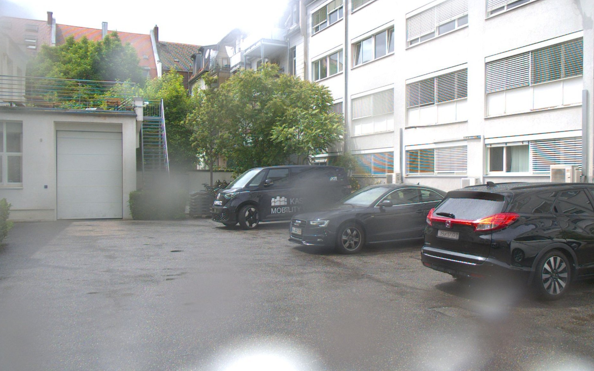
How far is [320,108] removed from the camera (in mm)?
28993

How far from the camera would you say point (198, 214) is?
19.8m

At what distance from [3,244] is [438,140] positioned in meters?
17.6

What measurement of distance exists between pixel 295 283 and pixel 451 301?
227cm

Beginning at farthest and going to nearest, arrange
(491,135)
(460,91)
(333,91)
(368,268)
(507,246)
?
(333,91), (460,91), (491,135), (368,268), (507,246)

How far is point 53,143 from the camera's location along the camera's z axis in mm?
19677

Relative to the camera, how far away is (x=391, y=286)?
294 inches

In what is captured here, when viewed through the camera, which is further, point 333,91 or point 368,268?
point 333,91

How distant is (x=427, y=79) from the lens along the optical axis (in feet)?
78.4

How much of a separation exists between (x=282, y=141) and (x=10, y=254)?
17567 mm

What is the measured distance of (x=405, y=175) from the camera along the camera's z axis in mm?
25341

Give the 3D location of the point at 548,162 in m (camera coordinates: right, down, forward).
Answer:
(8.78, -0.79, 17.90)

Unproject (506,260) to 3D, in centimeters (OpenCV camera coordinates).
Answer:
(244, 84, 599)

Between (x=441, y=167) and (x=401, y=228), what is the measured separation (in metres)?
12.8

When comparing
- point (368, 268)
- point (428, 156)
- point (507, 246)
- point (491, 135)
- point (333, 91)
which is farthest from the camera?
point (333, 91)

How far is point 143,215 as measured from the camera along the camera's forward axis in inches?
740

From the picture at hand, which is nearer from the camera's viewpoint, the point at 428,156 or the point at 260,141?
the point at 428,156

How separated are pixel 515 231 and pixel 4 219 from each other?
9886mm

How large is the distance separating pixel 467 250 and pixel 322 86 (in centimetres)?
2324

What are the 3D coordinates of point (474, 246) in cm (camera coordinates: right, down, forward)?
(225, 75, 654)

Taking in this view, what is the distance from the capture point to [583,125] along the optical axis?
16.6 m

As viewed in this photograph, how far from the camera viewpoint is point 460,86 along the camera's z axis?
71.5 feet

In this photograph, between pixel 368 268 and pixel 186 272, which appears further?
pixel 368 268
